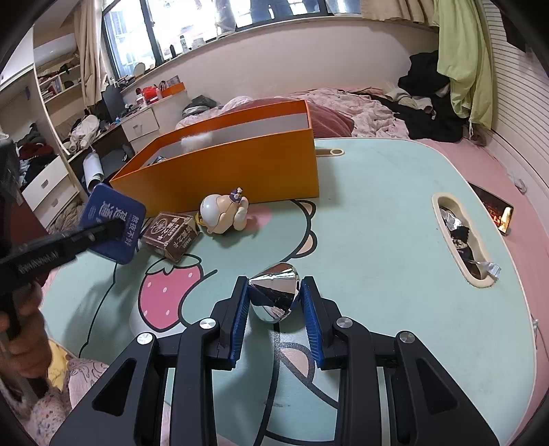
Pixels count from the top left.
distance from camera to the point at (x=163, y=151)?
Approximately 11.5 inches

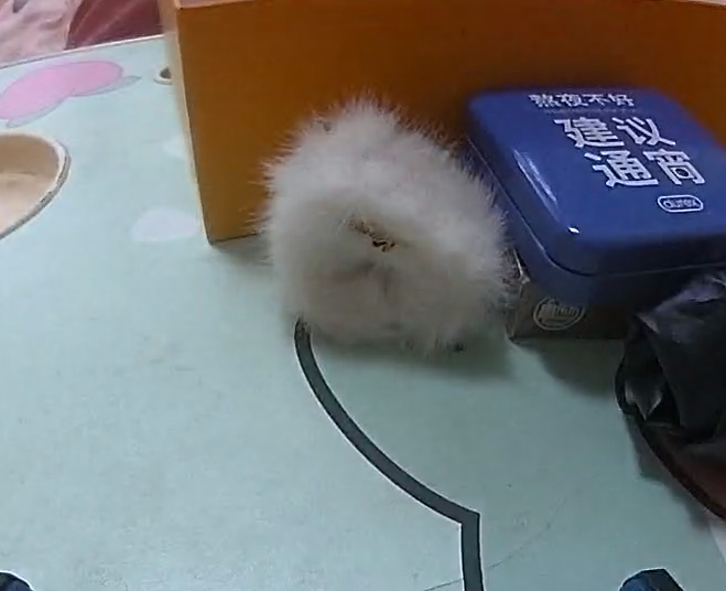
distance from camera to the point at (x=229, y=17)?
Approximately 5.5 inches

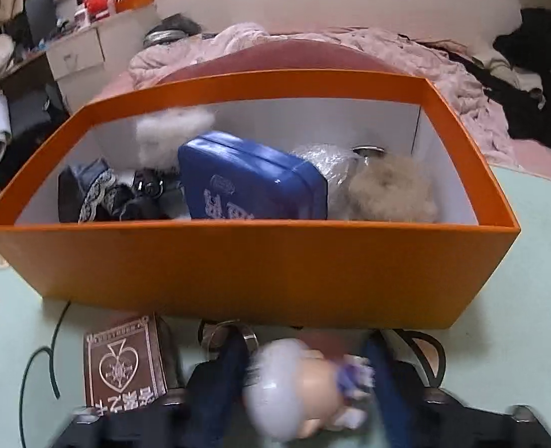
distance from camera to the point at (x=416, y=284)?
Approximately 3.7 inches

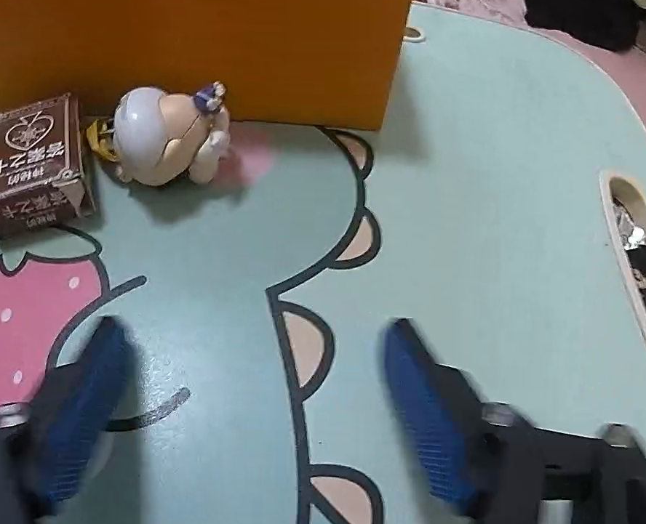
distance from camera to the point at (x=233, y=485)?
Approximately 4.1 inches

